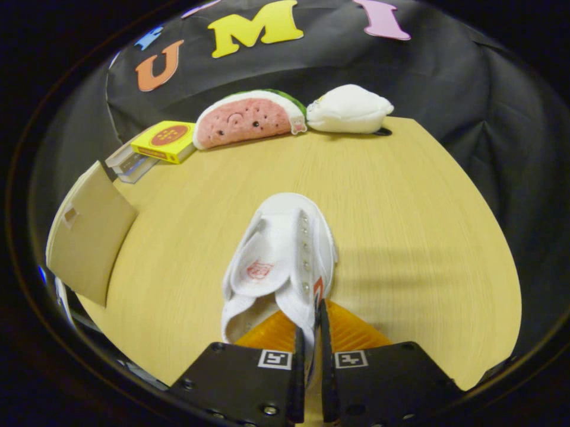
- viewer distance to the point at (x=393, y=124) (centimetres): 43.5
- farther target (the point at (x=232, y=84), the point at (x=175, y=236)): point at (x=232, y=84)
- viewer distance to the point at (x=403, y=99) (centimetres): 46.8
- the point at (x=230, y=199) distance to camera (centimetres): 28.8
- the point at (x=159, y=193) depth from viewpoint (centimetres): 36.5
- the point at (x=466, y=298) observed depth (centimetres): 10.2
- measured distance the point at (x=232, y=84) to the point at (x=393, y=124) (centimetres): 59.5
